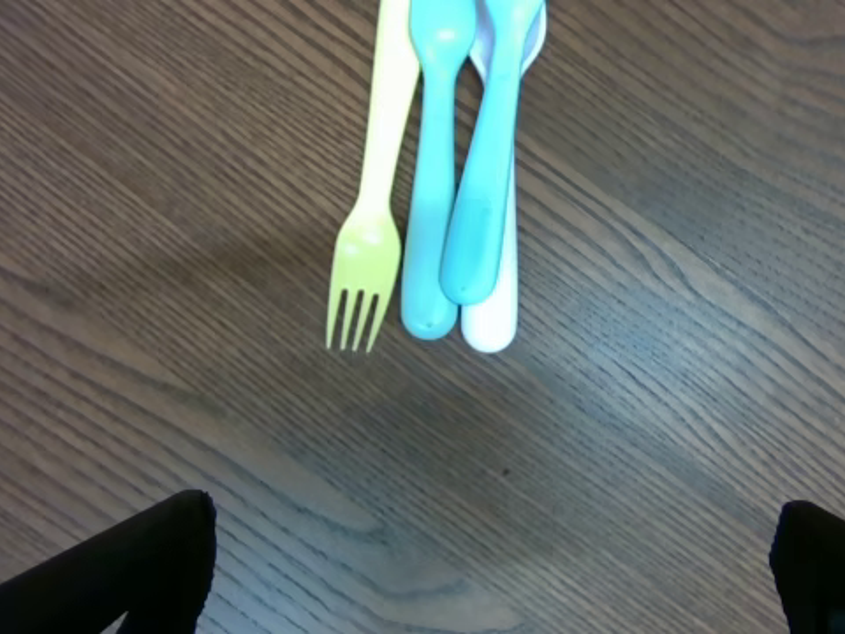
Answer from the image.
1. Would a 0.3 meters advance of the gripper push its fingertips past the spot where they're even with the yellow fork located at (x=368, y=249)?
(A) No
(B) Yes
(B) Yes
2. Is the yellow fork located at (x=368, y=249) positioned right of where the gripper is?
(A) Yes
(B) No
(B) No
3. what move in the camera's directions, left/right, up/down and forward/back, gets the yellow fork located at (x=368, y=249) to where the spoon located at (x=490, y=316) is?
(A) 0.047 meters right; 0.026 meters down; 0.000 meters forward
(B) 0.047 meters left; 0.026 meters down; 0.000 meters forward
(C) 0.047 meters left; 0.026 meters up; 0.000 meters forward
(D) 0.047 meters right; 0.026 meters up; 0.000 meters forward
(A) 0.047 meters right; 0.026 meters down; 0.000 meters forward
